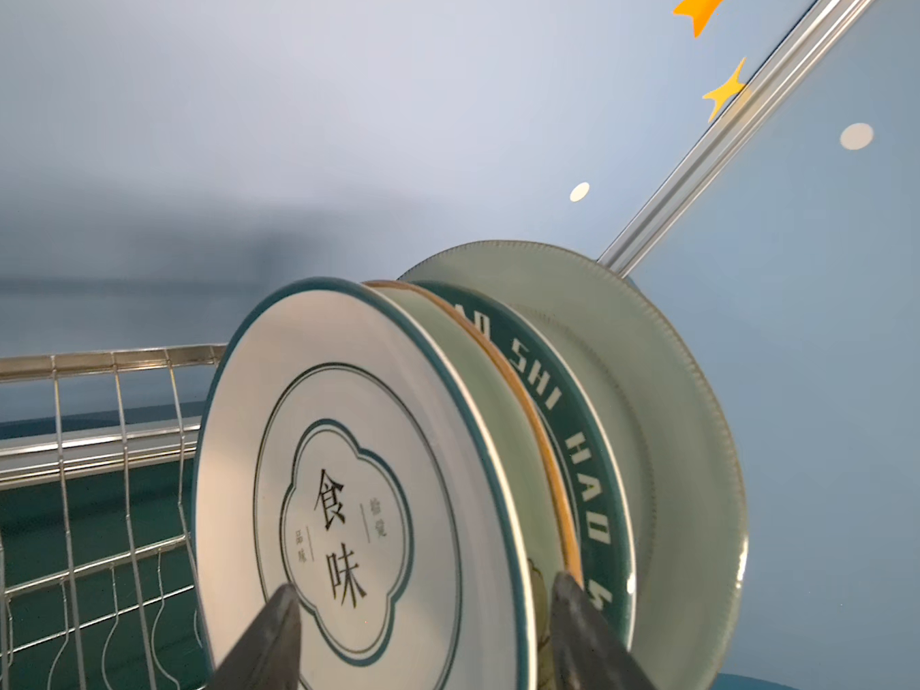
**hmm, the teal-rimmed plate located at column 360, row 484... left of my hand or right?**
left

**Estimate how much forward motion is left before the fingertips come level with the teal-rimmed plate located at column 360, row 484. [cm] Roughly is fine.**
about 6 centimetres

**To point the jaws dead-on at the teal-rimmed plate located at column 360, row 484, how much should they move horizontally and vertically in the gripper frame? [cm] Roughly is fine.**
2 centimetres to the left and 3 centimetres down

